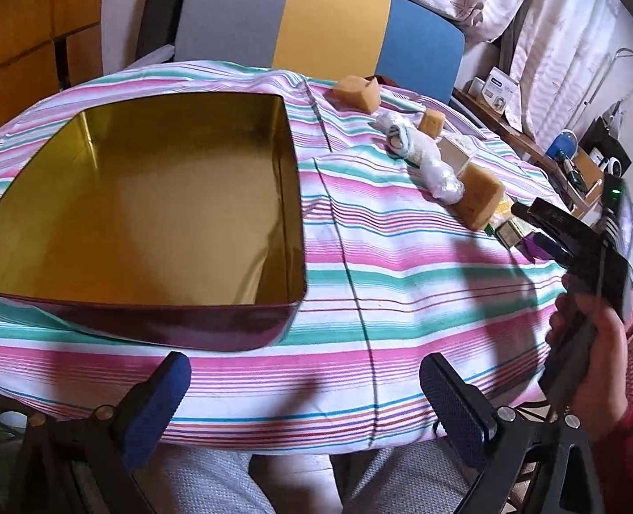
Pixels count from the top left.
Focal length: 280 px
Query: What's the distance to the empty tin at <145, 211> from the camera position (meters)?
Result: 0.205
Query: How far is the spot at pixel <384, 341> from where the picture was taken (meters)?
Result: 0.181
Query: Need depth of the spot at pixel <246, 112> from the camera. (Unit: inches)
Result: 11.8
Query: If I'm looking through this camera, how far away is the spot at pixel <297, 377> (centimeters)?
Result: 15.4
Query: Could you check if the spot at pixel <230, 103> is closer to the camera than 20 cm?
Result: No.
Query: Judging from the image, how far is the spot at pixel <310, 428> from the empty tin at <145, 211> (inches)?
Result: 8.5
